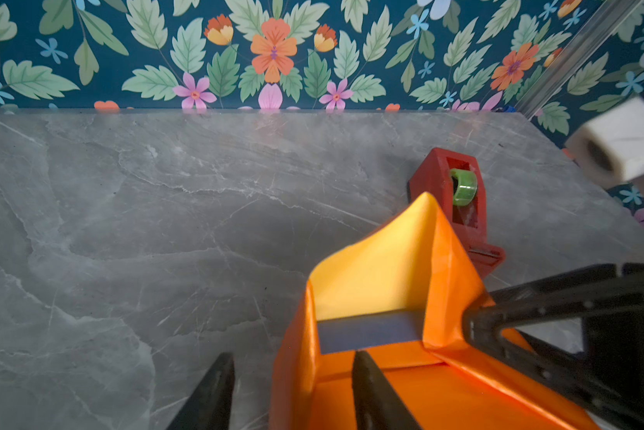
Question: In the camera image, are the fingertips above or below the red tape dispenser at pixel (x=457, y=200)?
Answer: below

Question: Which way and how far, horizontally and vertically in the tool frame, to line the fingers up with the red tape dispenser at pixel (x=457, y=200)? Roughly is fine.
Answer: right by 19 cm, down by 3 cm

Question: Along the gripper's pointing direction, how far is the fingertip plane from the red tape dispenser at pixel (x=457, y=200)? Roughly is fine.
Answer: about 21 cm

